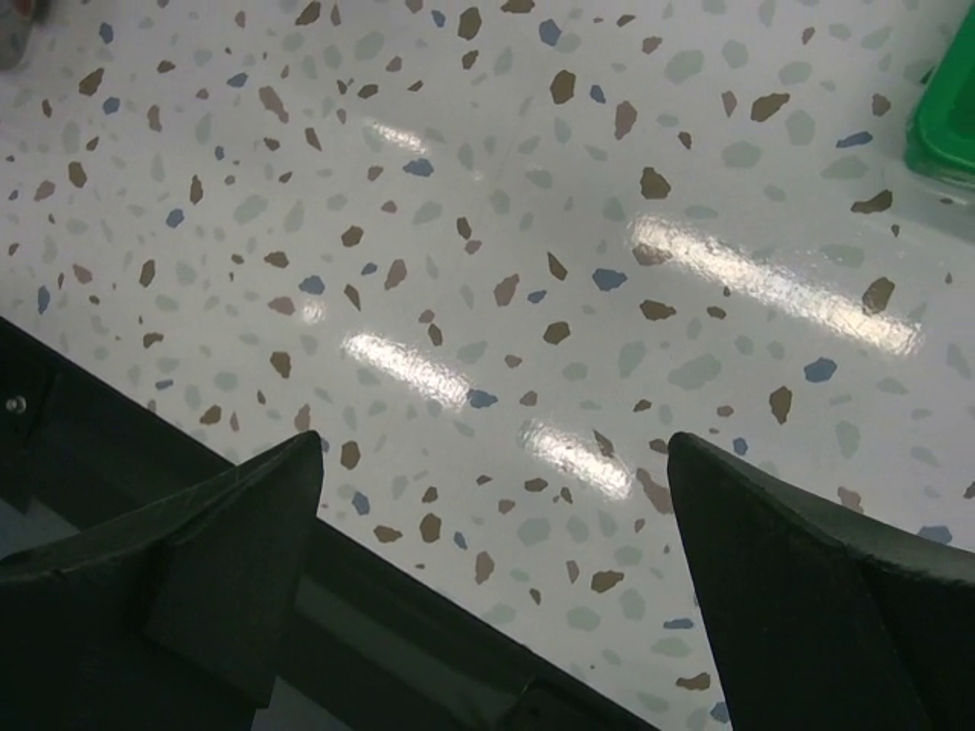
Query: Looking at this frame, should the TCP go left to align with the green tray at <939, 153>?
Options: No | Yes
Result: No
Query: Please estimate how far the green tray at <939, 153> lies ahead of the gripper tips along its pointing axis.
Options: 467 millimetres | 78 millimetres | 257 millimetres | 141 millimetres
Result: 141 millimetres
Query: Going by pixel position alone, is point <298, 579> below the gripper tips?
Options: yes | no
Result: yes
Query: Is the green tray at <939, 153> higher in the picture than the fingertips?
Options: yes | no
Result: yes
